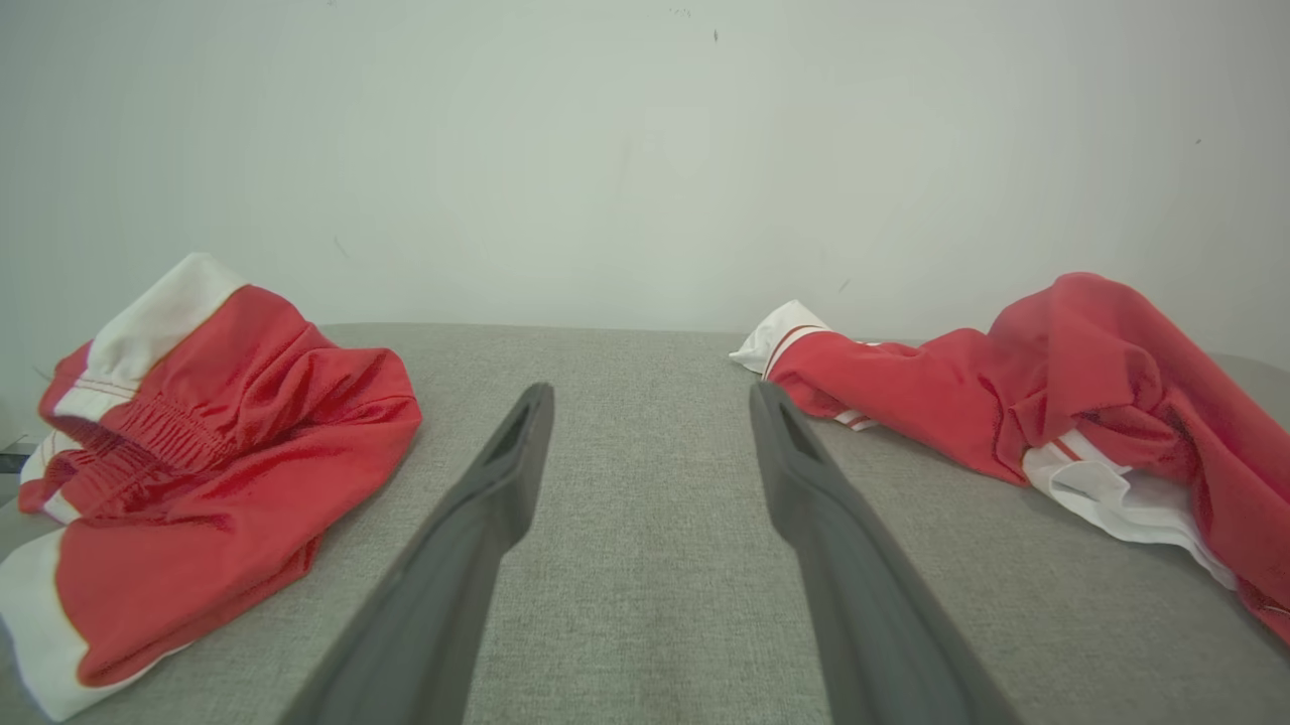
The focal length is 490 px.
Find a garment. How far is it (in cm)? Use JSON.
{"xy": [1072, 401], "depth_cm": 23.9}
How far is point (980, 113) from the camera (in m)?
0.504
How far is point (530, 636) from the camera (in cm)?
19.0
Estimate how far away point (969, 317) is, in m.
0.615
